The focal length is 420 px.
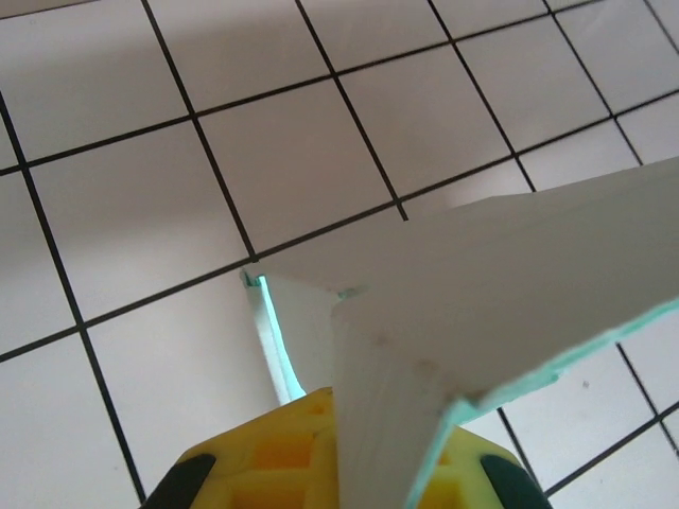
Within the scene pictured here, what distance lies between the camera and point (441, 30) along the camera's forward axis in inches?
12.48

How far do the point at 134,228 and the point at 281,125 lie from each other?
112mm

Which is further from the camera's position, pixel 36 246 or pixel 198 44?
pixel 198 44

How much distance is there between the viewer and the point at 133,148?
25.3 centimetres

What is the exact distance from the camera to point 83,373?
0.220 metres

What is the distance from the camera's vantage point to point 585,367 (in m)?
0.273

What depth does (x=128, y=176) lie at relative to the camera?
24.9cm

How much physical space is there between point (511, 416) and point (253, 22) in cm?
31.0

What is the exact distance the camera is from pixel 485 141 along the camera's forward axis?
30.1 centimetres

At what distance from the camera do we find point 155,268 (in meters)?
0.239

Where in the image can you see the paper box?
[477, 308]

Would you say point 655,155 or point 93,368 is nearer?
point 93,368

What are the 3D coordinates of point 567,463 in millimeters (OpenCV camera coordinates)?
(141, 127, 256)

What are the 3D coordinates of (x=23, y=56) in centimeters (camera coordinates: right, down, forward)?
(-19.2, -12.2, 25.4)

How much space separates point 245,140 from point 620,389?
0.294m

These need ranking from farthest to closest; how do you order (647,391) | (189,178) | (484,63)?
(484,63), (647,391), (189,178)

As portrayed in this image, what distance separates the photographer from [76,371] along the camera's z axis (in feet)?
0.722

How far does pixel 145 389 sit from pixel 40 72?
0.202 m
